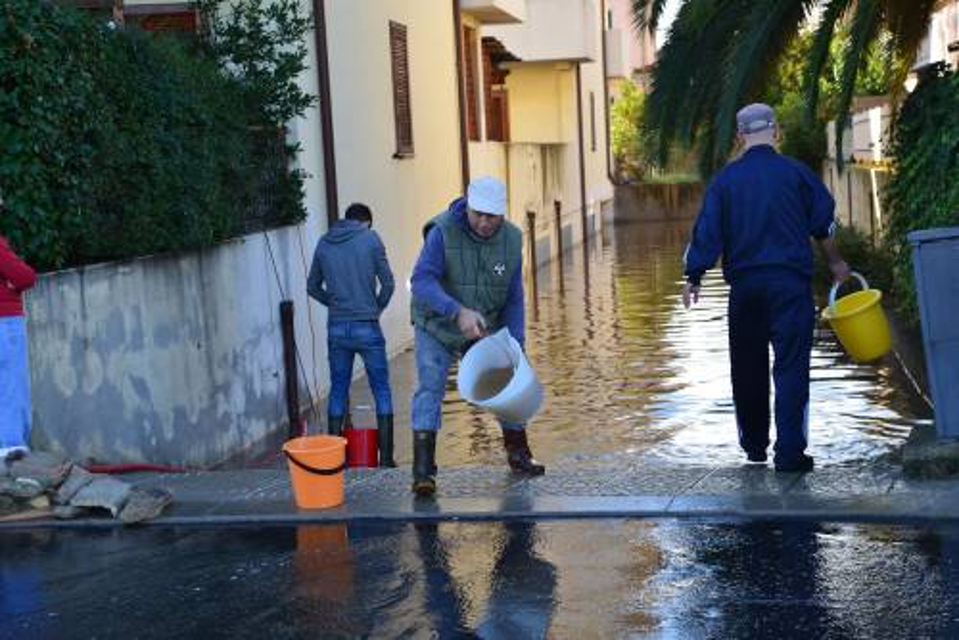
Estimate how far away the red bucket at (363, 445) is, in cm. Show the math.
Opposite edges: (361, 428), (361, 467)
Real span ≈ 23.8 cm
Span in pixels = 467 - 428 = 39 px
Focal length ≈ 2460 px
Depth = focal length * real span / span in pixels = 2460 * 23.8 / 39 = 1501.2 cm
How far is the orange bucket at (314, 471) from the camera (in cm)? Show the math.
Opposite edges: (314, 434), (314, 510)
Real span ≈ 34.5 cm
Span in pixels = 510 - 434 = 76 px
Depth = focal length * real span / span in pixels = 2460 * 34.5 / 76 = 1116.7 cm
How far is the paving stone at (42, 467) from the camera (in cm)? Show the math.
Opposite edges: (8, 463), (64, 478)
Real span ≈ 27.2 cm
Span in pixels = sqrt((64 - 8)^2 + (478 - 463)^2) = 58 px
Depth = focal length * real span / span in pixels = 2460 * 27.2 / 58 = 1153.7 cm
